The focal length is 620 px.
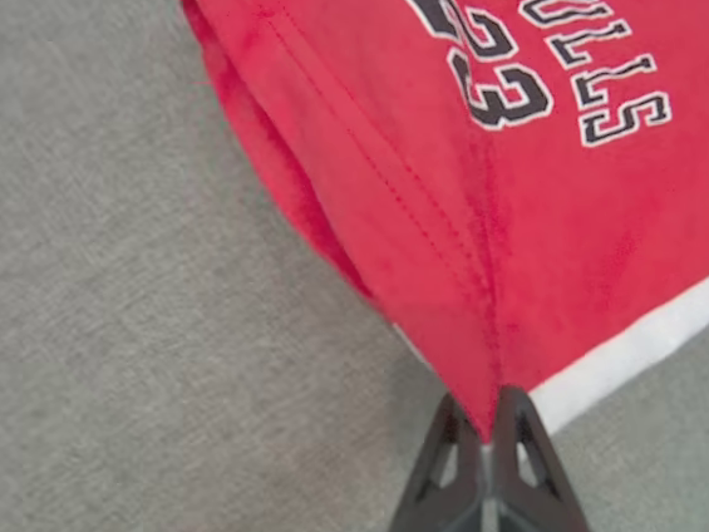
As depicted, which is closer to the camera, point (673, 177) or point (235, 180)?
point (673, 177)

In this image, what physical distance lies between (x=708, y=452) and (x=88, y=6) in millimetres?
244

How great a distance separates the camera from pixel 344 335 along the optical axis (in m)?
0.190

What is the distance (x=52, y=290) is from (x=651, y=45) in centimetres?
19.2

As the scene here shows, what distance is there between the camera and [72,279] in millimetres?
198

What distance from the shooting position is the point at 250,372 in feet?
0.622

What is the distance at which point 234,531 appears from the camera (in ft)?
0.597

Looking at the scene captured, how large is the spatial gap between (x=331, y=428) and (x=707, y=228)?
0.124m

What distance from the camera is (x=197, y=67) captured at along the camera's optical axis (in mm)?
211

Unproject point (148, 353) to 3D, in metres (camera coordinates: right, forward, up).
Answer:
(-0.057, 0.192, -0.025)

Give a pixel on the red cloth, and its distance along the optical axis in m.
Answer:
(704, 70), 0.180 m

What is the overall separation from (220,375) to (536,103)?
12.0 centimetres

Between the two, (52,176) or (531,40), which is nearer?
(531,40)

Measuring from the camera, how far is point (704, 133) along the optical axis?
173 mm

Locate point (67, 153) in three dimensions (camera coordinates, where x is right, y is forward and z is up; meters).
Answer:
(-0.083, 0.208, 0.033)

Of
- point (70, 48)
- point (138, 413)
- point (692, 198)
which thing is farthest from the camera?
point (70, 48)

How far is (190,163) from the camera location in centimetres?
20.4

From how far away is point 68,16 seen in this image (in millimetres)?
220
